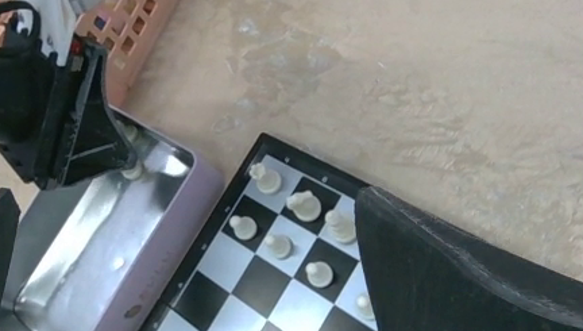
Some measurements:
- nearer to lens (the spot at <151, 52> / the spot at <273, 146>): the spot at <273, 146>
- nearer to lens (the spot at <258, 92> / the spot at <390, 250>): the spot at <390, 250>
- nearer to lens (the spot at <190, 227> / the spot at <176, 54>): the spot at <190, 227>
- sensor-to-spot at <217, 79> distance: 485 millimeters
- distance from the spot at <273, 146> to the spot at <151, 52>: 168 millimeters
